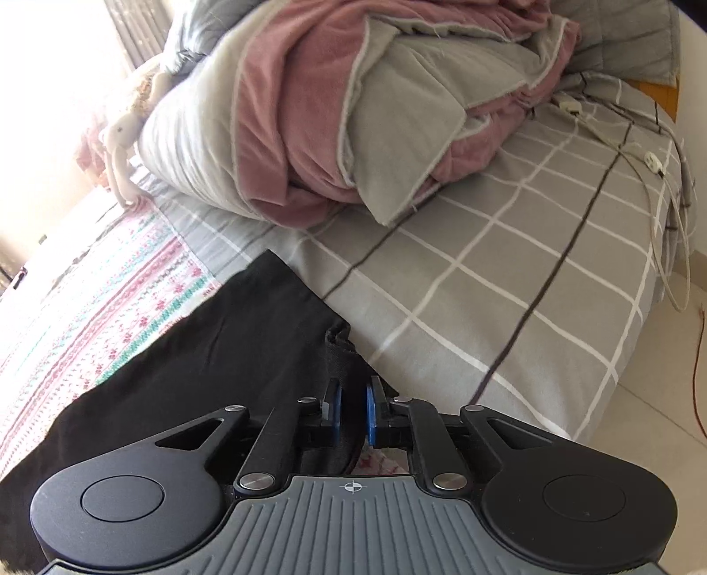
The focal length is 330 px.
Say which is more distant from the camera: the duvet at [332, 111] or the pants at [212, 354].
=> That would be the pants.
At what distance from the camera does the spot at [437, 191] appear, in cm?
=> About 29.8 centimeters from the camera.
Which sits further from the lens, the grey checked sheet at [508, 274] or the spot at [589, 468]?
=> The grey checked sheet at [508, 274] is further.
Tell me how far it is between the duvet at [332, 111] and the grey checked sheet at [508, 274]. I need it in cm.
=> Straight line: 16.4 centimeters.
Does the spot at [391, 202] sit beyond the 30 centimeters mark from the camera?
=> no
